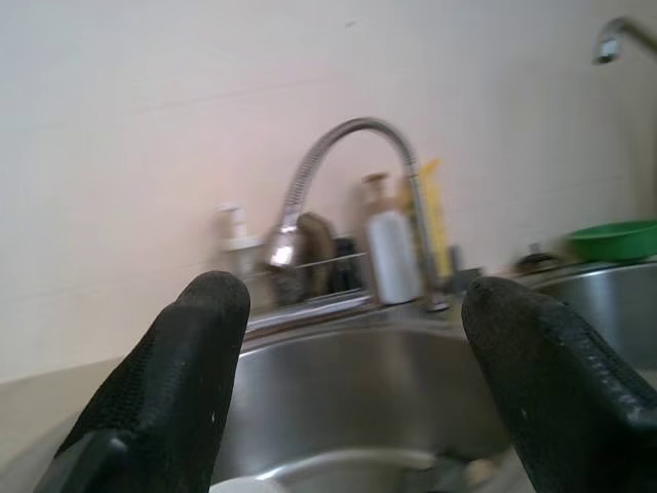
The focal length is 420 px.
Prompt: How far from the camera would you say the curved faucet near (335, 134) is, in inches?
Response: 18.2 in

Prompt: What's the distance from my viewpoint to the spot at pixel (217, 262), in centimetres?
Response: 61.8 cm

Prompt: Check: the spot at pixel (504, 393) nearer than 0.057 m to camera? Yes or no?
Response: no

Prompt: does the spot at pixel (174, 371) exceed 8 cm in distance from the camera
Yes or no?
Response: no

